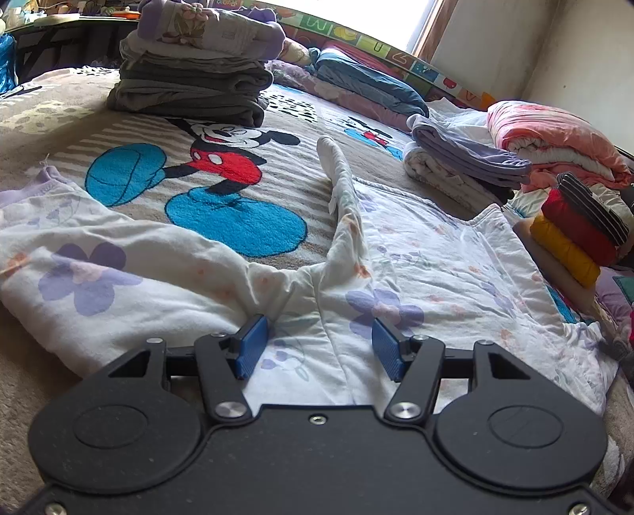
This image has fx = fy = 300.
Q: If you measured from the camera, would the surface at (131, 358) or the Mickey Mouse blanket at pixel (131, 131) be closer?
A: surface at (131, 358)
Q: What depth would a depth sensor at the camera report for the surface at (356, 363)? Give it in m.
A: 0.139
Q: Checking: how far is the surface at (214, 64) from my camera right now? Give it in m.
A: 0.348
Q: Depth reading at the surface at (344, 69)? Give it in m.
A: 1.068
Q: What depth would a depth sensor at the camera report for the surface at (272, 145)? Give it in m.
A: 0.375
